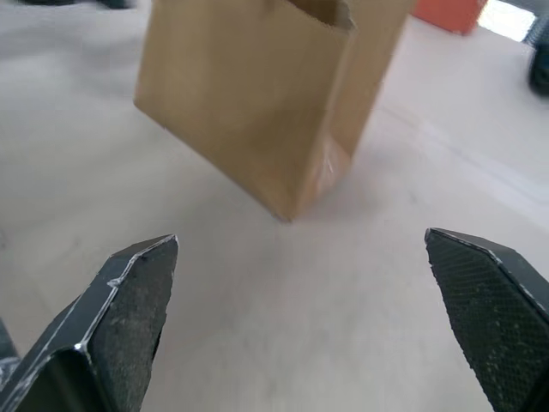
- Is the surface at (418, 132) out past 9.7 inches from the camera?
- yes
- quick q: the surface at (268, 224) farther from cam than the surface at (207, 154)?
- no
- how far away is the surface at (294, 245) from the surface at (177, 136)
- 5.8 inches
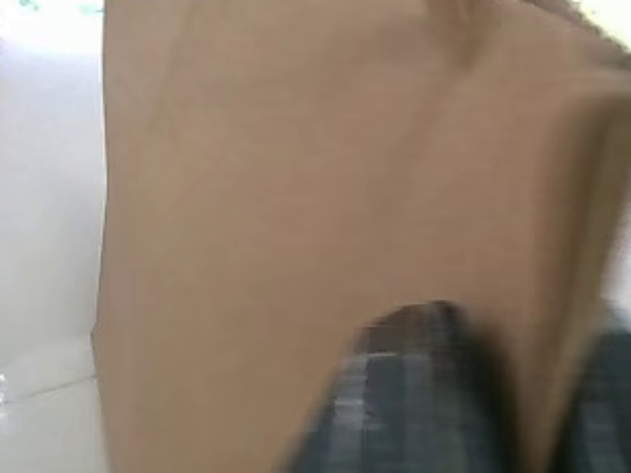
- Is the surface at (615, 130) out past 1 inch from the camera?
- yes
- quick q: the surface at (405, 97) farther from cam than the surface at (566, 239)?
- yes
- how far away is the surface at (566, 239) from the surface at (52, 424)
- 7.8 inches
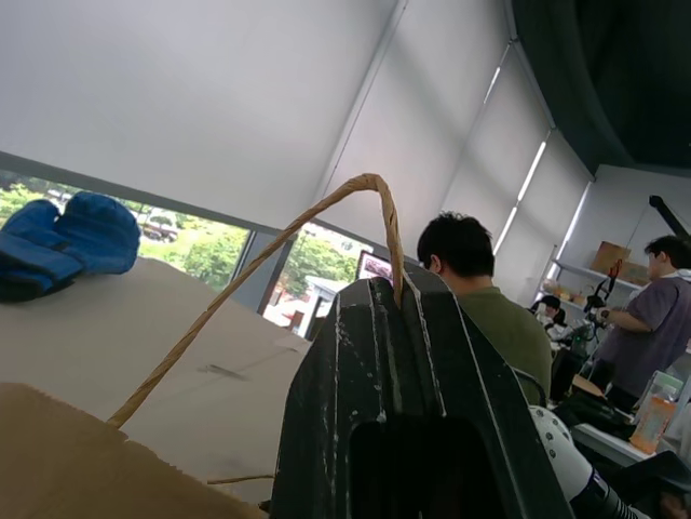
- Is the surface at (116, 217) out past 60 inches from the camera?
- no
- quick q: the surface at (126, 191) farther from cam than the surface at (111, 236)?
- yes
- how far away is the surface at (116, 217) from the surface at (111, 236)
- 1.2 inches
